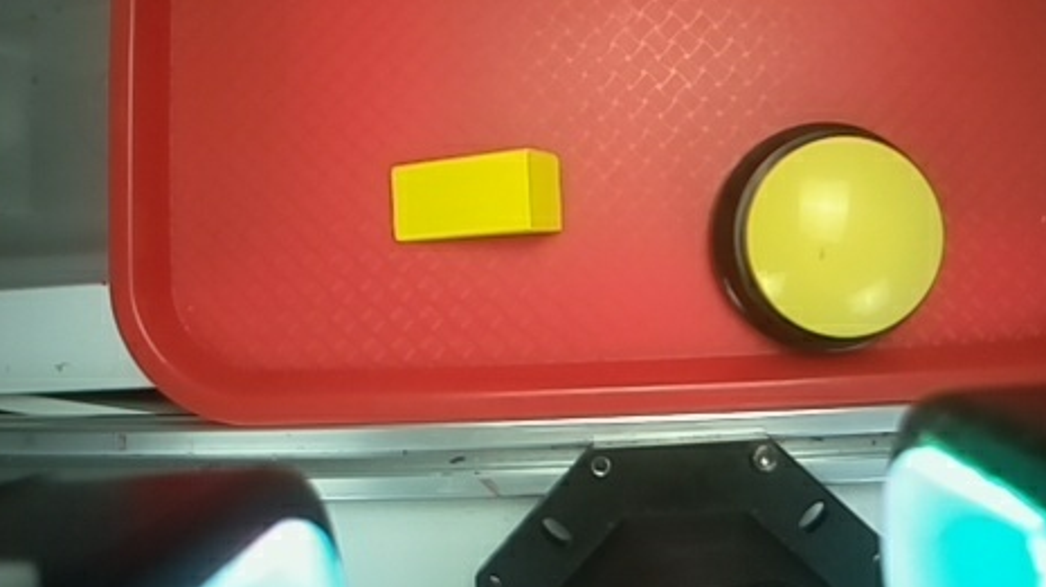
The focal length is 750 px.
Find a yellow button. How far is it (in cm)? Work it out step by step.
Position in the image: (842, 221)
Edges: (772, 309), (914, 167)
Size in the image = sqrt((914 - 772)^2 + (309 - 167)^2) = 201 px
Real size ≈ 7.1 cm
Distance = focal length * real size / size in the image = 750 * 7.1 / 201 = 26.5 cm
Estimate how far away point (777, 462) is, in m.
0.261
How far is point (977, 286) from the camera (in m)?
0.292
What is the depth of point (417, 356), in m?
0.288
